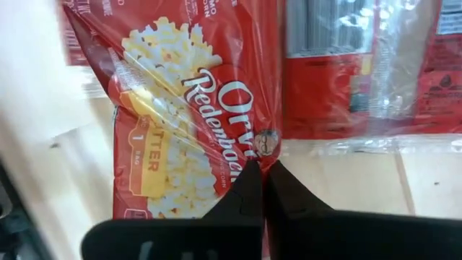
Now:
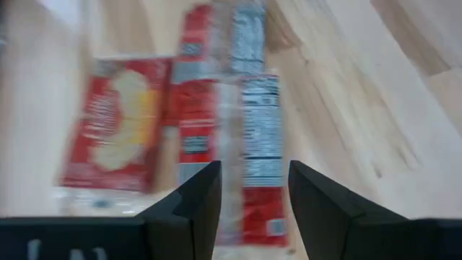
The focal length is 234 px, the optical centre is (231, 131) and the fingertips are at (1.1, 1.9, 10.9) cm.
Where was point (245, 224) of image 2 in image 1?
[420, 103]
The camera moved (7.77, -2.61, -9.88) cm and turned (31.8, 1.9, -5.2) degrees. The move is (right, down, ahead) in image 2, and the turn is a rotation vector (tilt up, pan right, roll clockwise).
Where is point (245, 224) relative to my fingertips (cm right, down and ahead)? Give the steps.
Same point in image 1: (420, 103)
Lens distortion: small
With the camera's turn undone = (420, 103) rotated by (-31.8, -1.9, 5.2) degrees = (424, 258)
Shift in x = 424 − 245 = 179 px
Pixels from centre = 424 − 231 = 193 px
Depth = (focal length × move right − pixels from centre × move ahead) ÷ shift = (234 × 7.77 − 193 × (-9.88)) ÷ 179 = (1818.18 − (-1906.84)) ÷ 179 = 3725.02 ÷ 179 = 20.8 cm
Right of the camera = (x − centre x) × depth ÷ focal length = (245 − 231) × 20.8 ÷ 234 = 1.2 cm
Down from the camera = (y − centre y) × depth ÷ focal length = (224 − 131) × 20.8 ÷ 234 = 8.3 cm
Offset = (right, down, depth) − fingertips = (1.2, 8.3, 20.8) − (1.1, 1.9, 10.9) = (0.1, 6.4, 9.9) cm
If I closed now, would that point be between the fingertips? no
